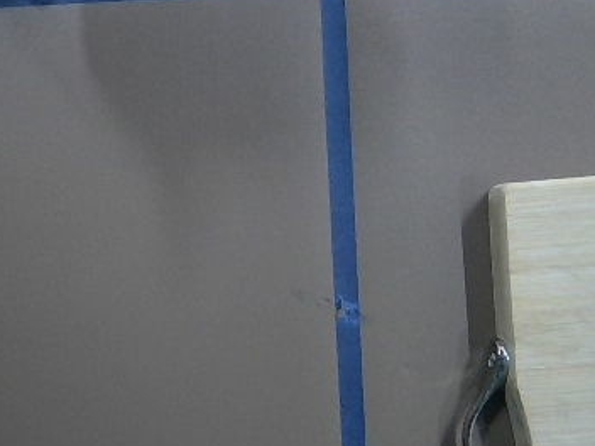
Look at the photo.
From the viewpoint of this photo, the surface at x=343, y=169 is 32.2 centimetres away.
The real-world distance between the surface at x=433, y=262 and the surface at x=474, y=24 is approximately 9.7 centimetres.
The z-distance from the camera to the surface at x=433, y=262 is 32.4 centimetres.
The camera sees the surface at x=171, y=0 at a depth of 31.9 centimetres.
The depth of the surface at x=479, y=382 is 32.2 centimetres.
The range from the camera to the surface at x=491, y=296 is 32.5 centimetres.
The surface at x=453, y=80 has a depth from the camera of 32.8 centimetres.
